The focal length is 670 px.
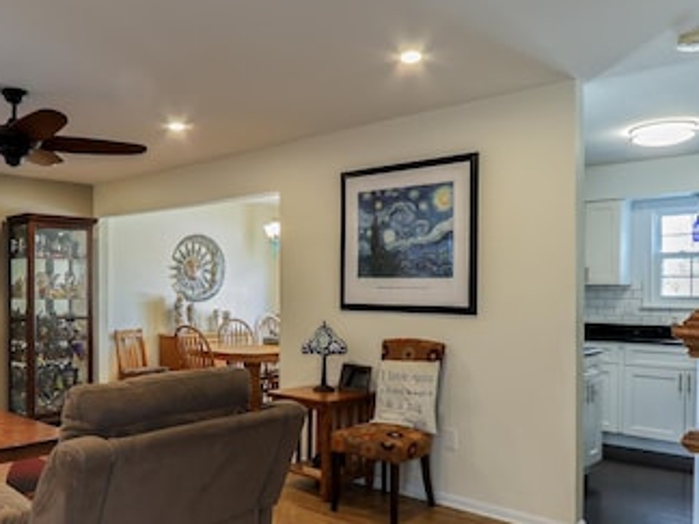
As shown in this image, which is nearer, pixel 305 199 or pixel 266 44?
pixel 266 44

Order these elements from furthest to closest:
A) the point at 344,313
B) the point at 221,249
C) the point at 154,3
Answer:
1. the point at 221,249
2. the point at 344,313
3. the point at 154,3

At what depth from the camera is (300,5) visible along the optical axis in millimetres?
2805

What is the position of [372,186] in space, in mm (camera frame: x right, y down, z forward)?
(132, -493, 4606)

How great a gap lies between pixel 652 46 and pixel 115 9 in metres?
2.49

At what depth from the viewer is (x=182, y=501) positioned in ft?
7.08

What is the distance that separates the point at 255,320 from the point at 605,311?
4432 mm

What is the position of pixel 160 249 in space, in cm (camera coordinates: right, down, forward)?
(-227, -14, 782)

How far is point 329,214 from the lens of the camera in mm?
4876

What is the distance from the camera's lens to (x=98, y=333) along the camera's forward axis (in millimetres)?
7034

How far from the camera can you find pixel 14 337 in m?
6.24

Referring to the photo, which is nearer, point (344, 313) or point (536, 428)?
point (536, 428)

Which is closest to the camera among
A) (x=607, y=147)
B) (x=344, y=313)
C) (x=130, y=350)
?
(x=344, y=313)

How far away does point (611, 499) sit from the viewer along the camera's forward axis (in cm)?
440

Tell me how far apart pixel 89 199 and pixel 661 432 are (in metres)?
5.90

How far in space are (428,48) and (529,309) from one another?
1556 millimetres

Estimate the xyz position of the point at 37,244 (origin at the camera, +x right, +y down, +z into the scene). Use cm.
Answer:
(-302, -16, 621)

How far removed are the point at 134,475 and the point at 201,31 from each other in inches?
78.2

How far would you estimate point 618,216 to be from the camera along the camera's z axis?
628 centimetres

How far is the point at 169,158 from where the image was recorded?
5713 millimetres

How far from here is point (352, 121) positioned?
463cm

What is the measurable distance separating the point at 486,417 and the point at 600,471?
1.66 metres

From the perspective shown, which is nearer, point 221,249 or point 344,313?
point 344,313
